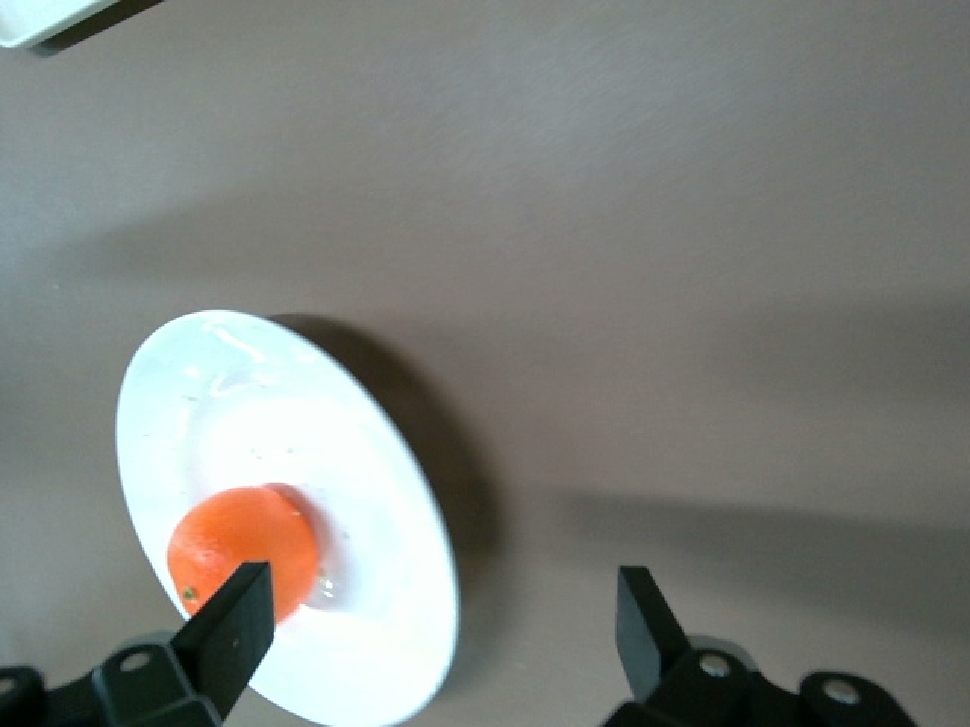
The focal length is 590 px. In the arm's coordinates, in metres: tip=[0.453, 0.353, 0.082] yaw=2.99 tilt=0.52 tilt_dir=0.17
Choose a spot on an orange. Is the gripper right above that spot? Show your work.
Orange: at (244, 523)
Spot straight below the gripper: (556, 466)
Gap right in the image: about -0.132 m
Gap up in the image: about -0.037 m
Image right, in the arm's axes = (cos(yaw), sin(yaw)) = (cos(2.99), sin(2.99)) = (-0.989, 0.151)
Image up, in the arm's axes = (-sin(yaw), cos(yaw)) = (-0.151, -0.989)
Move = gap right * image right + gap up * image up = -0.132 * (-0.989, 0.151) + (-0.037) * (-0.151, -0.989) = (0.136, 0.017) m
New position = tip + move = (0.453, 0.353) + (0.136, 0.017) = (0.589, 0.370) m
Length of the move = sqrt(0.136^2 + 0.017^2) = 0.137 m
Lined up (within 0.02 m)? 0.137 >= 0.02, so no
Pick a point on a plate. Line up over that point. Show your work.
Plate: at (231, 402)
Spot straight below the gripper: (556, 466)
Gap right in the image: about -0.168 m
Gap up in the image: about 0.006 m
Image right, in the arm's axes = (cos(yaw), sin(yaw)) = (cos(2.99), sin(2.99)) = (-0.989, 0.151)
Image up, in the arm's axes = (-sin(yaw), cos(yaw)) = (-0.151, -0.989)
Move = gap right * image right + gap up * image up = -0.168 * (-0.989, 0.151) + 0.006 * (-0.151, -0.989) = (0.165, -0.031) m
New position = tip + move = (0.453, 0.353) + (0.165, -0.031) = (0.618, 0.322) m
Length of the move = sqrt(0.165^2 + (-0.031)^2) = 0.168 m
Already lined up (within 0.02 m)? 0.168 >= 0.02, so no
